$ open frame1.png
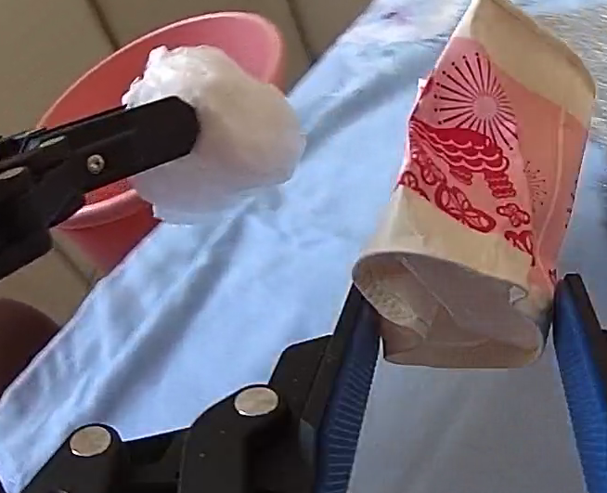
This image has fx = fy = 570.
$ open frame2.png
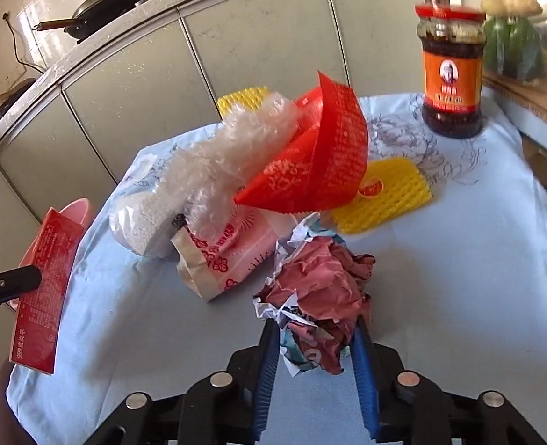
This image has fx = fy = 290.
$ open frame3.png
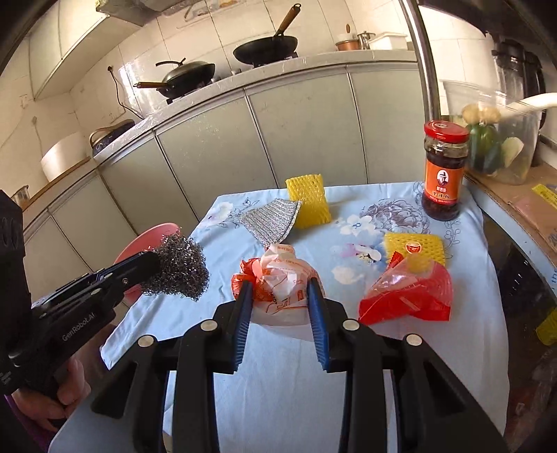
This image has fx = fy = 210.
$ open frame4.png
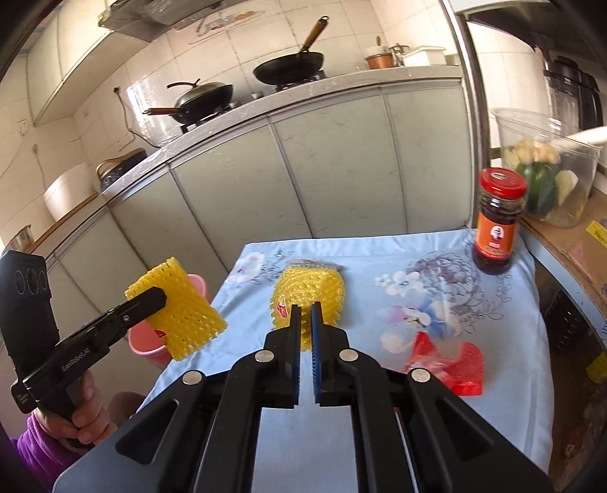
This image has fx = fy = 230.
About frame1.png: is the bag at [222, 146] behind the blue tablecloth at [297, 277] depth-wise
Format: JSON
{"estimate": false}

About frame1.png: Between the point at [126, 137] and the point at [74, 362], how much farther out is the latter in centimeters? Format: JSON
{"estimate_cm": 10.3}

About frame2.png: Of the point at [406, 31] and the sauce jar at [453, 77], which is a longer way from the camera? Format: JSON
{"estimate": "point at [406, 31]"}

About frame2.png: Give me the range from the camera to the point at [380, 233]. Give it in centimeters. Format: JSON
{"estimate_cm": 19.0}

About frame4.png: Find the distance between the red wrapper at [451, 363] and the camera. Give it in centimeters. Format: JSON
{"estimate_cm": 15.9}

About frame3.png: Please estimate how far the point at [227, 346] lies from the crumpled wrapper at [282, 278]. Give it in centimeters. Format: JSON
{"estimate_cm": 5.4}

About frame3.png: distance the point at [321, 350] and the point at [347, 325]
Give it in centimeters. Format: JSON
{"estimate_cm": 1.4}

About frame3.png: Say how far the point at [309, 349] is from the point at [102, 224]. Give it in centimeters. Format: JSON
{"estimate_cm": 98.8}

